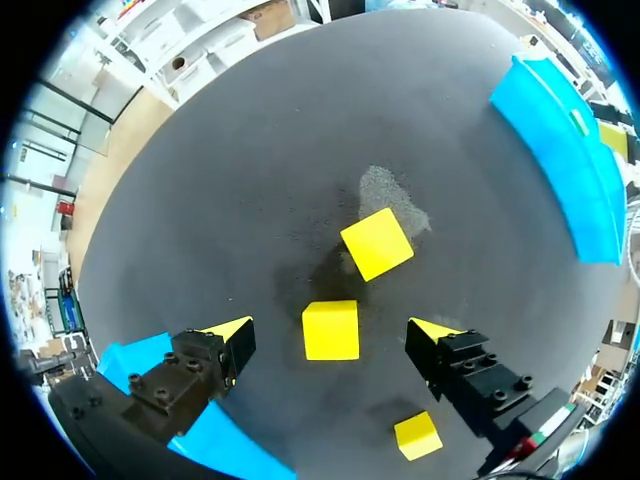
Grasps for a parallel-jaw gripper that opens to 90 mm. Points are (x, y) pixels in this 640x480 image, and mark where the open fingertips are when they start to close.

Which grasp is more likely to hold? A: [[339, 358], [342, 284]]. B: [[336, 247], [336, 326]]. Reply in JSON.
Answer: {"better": "A", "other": "finger_hits_object"}

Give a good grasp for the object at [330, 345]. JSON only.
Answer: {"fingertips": [[293, 324], [373, 322]]}

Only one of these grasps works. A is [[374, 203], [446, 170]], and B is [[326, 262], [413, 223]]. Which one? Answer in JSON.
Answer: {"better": "B", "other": "finger_hits_object"}

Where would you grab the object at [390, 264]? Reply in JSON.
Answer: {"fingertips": [[336, 265], [408, 227]]}

